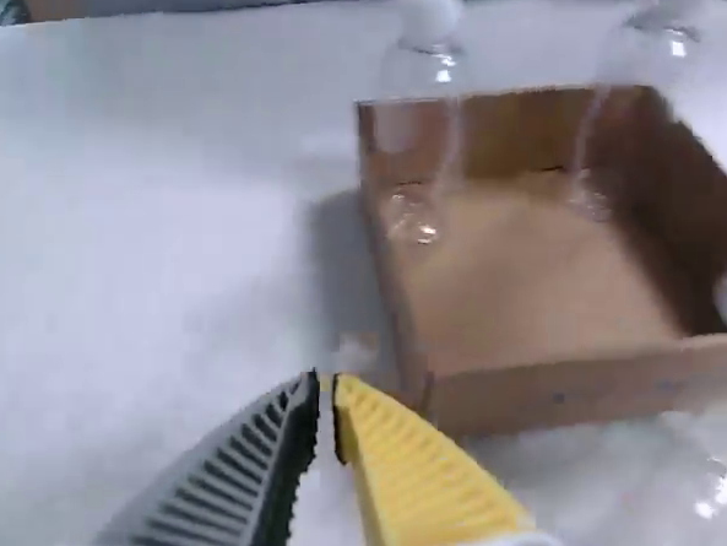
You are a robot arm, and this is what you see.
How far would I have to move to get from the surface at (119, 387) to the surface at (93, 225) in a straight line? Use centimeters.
10.3 cm
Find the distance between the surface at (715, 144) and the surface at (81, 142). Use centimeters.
38.2 cm
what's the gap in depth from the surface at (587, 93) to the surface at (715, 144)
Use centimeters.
4.5 cm
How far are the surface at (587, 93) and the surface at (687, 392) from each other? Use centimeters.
15.8 cm
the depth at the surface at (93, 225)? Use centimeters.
29.6 cm
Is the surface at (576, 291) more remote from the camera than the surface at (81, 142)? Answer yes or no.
No
